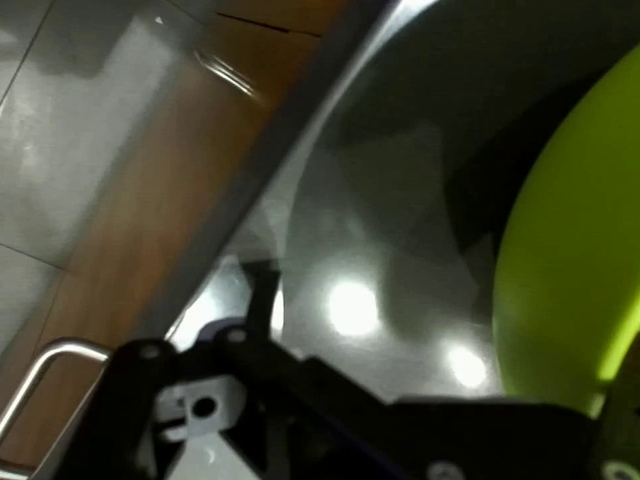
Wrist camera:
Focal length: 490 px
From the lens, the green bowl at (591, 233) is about eleven centimetres away.
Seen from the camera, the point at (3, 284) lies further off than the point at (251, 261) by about ninety-one centimetres.
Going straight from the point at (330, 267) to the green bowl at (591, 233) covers eight centimetres.
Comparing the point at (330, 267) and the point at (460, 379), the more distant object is the point at (460, 379).
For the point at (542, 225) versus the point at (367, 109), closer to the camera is the point at (542, 225).
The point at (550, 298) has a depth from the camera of twelve centimetres.
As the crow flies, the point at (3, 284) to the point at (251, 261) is one hundred thirteen centimetres.
